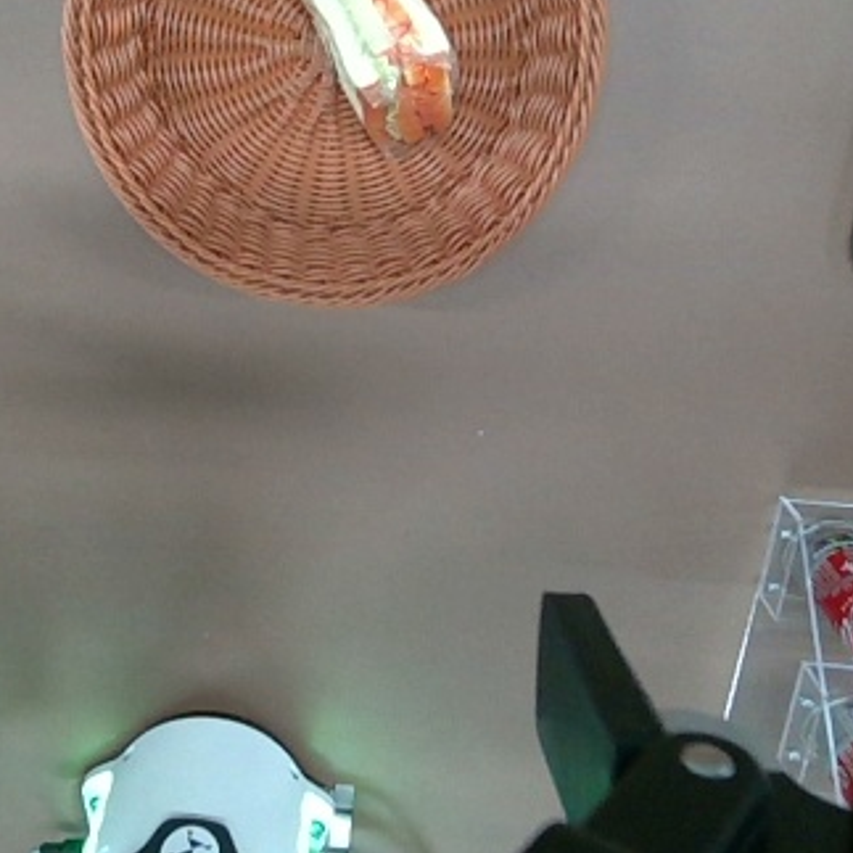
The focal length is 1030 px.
Prompt: Based on the wrist camera, what up or down move of the end effector aligns it with the sandwich near column 368, row 17 in cm?
Response: Up by 12.2 centimetres

Prompt: What left-right shift would put the TCP in line with the sandwich near column 368, row 17 in cm?
Response: Right by 3.7 centimetres

Prompt: Tell me the distance from the viewpoint to the sandwich near column 368, row 17. (in cm)
Response: 49.4 centimetres

